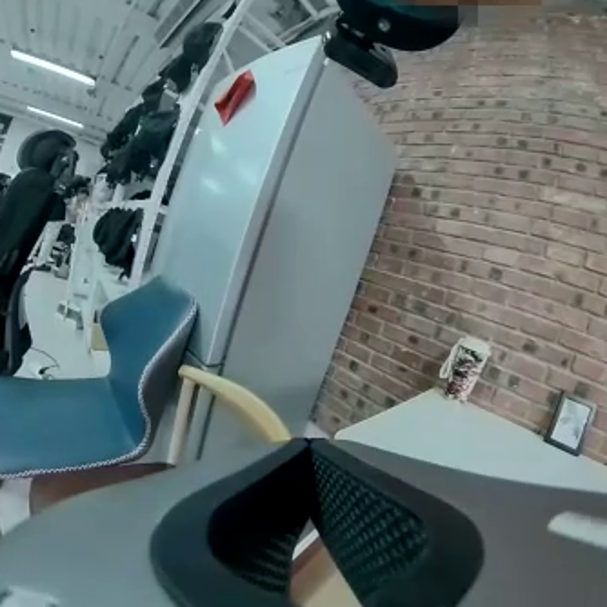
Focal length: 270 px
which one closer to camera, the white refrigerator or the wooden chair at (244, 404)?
The wooden chair is closer to the camera.

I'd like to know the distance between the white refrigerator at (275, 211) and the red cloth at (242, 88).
Around 0.383 m, point to point.

